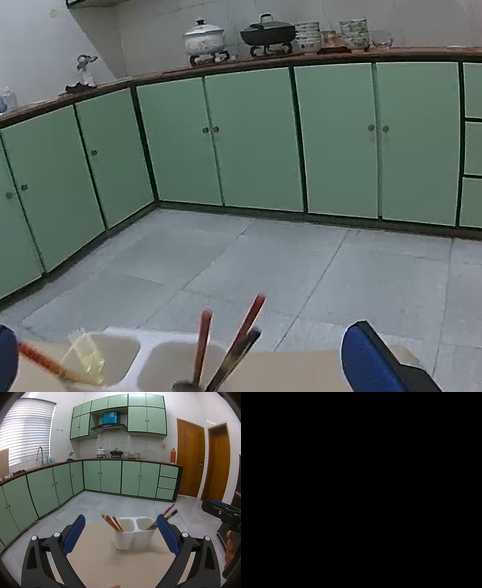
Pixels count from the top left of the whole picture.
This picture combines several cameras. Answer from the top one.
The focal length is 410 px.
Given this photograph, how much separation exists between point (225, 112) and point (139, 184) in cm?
70.0

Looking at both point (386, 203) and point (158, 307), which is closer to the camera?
point (158, 307)

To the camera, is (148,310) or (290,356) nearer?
(290,356)

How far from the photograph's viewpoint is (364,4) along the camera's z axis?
6.343 feet

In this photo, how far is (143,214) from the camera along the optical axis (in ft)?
7.800

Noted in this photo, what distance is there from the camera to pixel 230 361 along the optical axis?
23.7cm

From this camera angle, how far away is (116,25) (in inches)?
106.85

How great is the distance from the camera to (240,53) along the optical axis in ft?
7.897

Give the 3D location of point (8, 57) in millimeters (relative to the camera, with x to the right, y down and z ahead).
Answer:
(-1326, -834, 1979)

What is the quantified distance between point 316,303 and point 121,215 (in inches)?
49.44

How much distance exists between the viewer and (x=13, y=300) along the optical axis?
157.9cm

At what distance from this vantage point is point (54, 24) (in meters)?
2.235

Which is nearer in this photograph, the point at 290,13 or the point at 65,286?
the point at 65,286

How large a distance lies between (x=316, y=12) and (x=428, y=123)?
3.188 feet

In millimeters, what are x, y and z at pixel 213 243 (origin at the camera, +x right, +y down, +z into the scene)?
(-132, 227, 1915)

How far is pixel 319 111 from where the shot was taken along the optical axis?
174.0 cm

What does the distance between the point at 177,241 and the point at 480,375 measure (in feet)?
4.954
